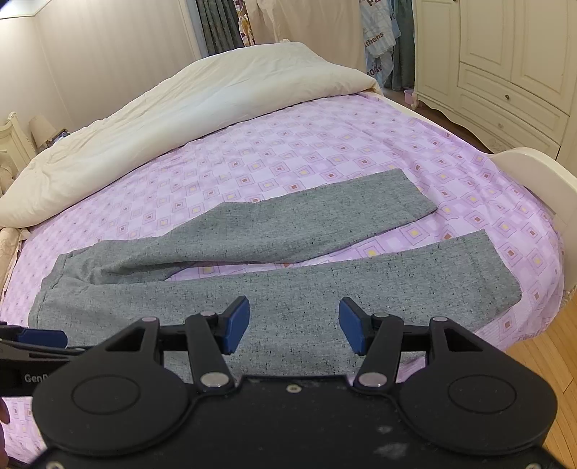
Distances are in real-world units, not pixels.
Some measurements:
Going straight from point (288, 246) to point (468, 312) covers twenty-three centimetres.
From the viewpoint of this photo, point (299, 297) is twenty-eight centimetres away.
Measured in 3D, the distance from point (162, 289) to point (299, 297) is nineteen centimetres.
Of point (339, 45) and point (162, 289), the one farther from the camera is point (339, 45).
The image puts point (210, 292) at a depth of thirty-one centimetres.
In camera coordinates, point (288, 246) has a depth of thirty-three centimetres.
